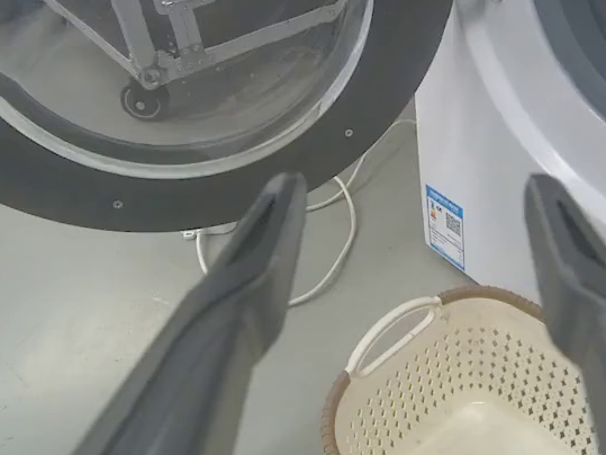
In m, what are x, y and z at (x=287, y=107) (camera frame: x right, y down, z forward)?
(-0.010, -0.095, 0.442)

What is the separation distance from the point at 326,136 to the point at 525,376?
31.7cm

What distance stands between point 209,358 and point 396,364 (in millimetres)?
465

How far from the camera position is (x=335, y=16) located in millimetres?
417

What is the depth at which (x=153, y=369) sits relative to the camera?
0.09 meters

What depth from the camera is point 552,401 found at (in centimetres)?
52.6

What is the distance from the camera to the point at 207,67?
43.0 cm

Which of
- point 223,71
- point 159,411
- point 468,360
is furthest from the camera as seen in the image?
point 468,360

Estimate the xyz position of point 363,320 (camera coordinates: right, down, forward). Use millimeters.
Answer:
(83, 122, 732)

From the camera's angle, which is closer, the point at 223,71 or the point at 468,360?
the point at 223,71

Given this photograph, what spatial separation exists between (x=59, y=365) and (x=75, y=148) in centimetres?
44.8

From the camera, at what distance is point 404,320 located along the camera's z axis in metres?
0.55

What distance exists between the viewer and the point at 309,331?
2.436 ft

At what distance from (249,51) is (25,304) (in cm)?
64.9

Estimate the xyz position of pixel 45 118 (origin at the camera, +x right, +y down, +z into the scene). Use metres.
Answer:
(-0.185, -0.080, 0.439)

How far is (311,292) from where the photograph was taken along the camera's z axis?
79.0cm

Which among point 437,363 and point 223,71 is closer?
point 223,71

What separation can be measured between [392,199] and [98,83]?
22.36 inches

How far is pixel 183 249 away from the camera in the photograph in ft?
3.08

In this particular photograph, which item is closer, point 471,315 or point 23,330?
point 471,315

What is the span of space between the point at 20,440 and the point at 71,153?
43.2 cm

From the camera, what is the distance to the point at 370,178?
96.7cm

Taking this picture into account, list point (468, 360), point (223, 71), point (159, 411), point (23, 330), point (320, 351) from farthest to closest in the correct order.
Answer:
point (23, 330) → point (320, 351) → point (468, 360) → point (223, 71) → point (159, 411)
